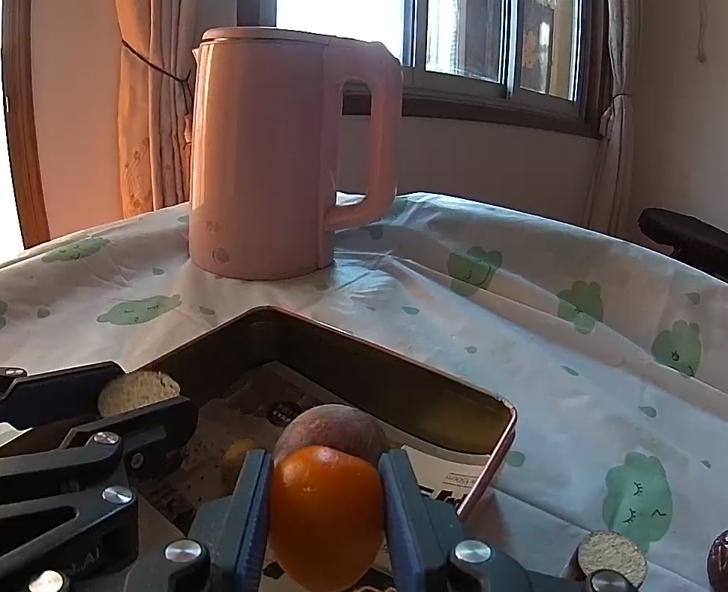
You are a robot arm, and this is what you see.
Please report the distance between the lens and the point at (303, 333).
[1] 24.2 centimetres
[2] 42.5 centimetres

1

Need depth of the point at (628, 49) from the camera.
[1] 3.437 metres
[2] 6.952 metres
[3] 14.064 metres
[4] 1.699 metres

4

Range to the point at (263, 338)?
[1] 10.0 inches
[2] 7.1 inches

1

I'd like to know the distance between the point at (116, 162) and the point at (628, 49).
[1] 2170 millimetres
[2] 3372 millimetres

1

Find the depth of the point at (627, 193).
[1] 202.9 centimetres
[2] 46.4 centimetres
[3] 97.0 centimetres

1

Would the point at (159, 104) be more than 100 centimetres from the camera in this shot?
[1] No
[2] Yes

1

